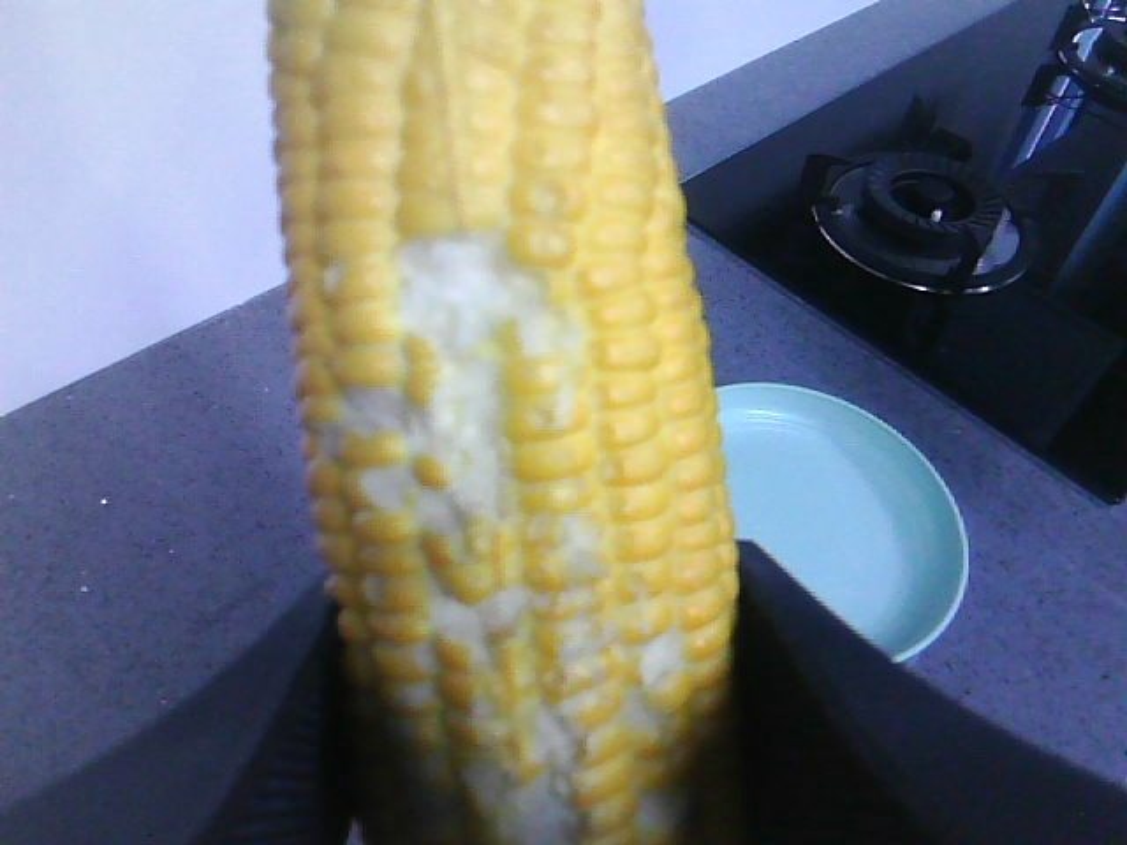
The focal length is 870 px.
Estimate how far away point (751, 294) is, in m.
0.678
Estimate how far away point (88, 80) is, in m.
0.483
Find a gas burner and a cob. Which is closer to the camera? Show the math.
Gas burner: at (913, 219), depth ≈ 69.6 cm
Cob: at (506, 395), depth ≈ 8.6 cm
Compare the depths: 8.6 < 69.6
Closer to the camera: cob
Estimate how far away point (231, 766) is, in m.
0.070
